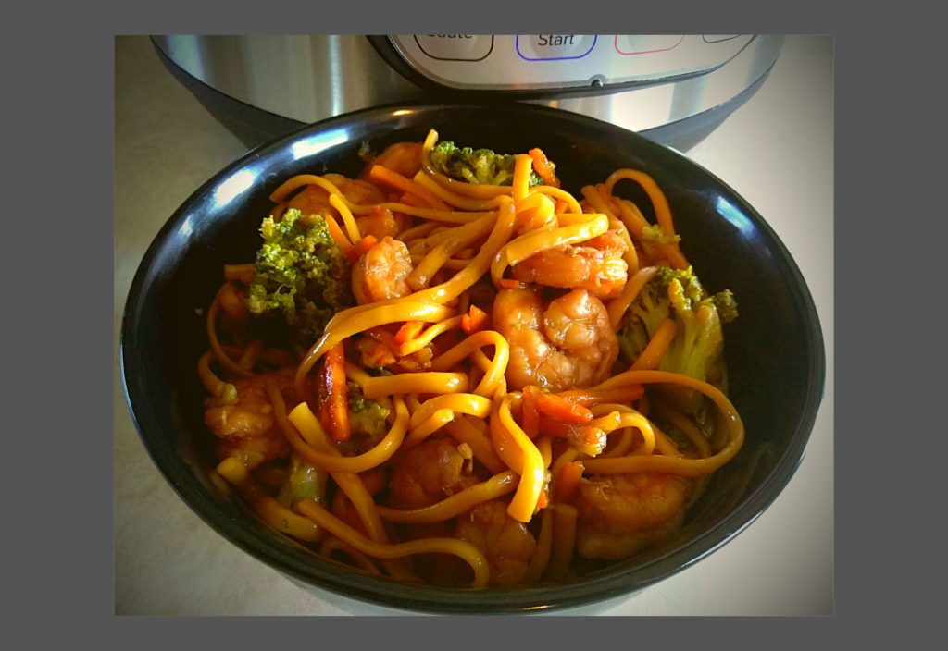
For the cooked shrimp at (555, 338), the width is 3.6 centimetres.
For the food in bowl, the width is 14.4 centimetres.
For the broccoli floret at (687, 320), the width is 3.5 centimetres.
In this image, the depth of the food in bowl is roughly 33.1 centimetres.
